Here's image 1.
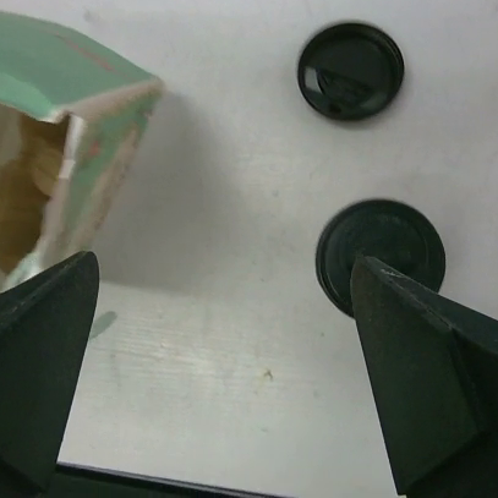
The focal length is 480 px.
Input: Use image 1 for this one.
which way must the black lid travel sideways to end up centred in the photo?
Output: Left
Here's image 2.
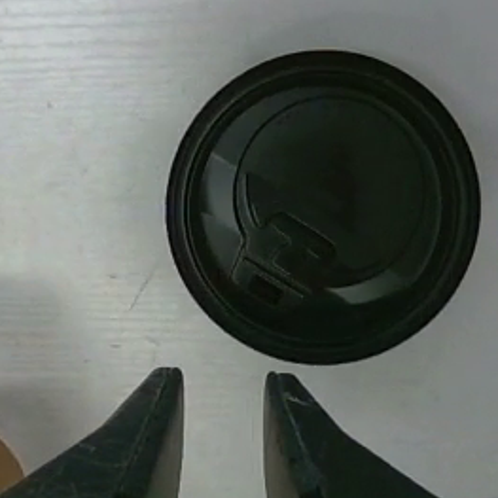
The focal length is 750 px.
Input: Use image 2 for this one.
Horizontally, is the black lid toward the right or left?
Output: Right
